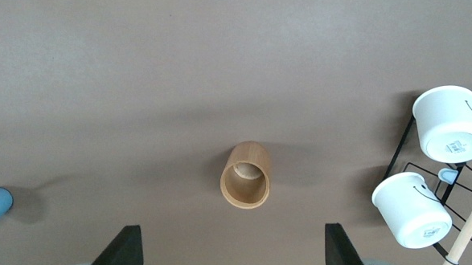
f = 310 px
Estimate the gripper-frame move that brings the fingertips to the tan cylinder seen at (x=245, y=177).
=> 0.1 inches to the left; 4.4 inches down; 17.0 inches forward
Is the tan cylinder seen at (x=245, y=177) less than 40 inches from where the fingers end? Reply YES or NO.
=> YES
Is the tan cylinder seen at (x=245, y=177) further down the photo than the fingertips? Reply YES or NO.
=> NO
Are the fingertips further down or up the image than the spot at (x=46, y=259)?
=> up
